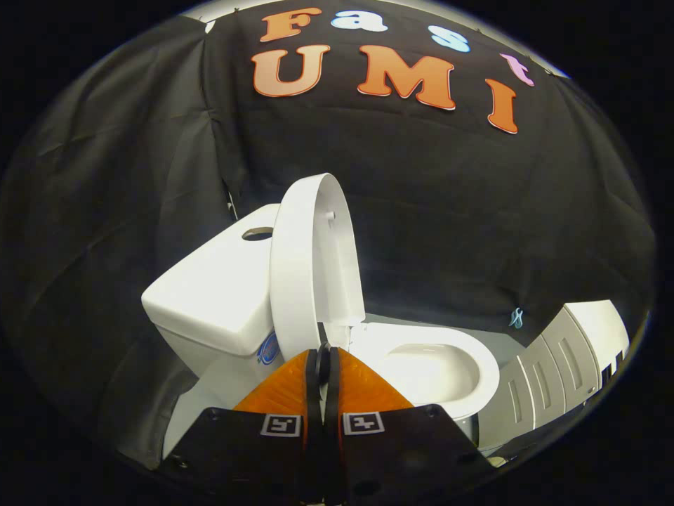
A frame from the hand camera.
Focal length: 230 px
### How long would a straight line from the small blue clip at column 516, row 318 to the tank at column 211, row 294 be?
(A) 1526 mm
(B) 2671 mm
(A) 1526 mm

### Am I right that pixel column 313, row 381 is closer to the camera than the small blue clip at column 516, row 318, or not?
(A) Yes
(B) No
(A) Yes

### What's the distance to the tank at column 211, row 294 from the camera position?
(A) 100 mm
(B) 50 mm
(C) 25 mm
(D) 197 mm
(D) 197 mm

### Checking: how far is pixel column 479, row 152 from pixel column 313, row 381?
(A) 649 mm
(B) 250 mm
(C) 1044 mm
(D) 403 mm
(C) 1044 mm

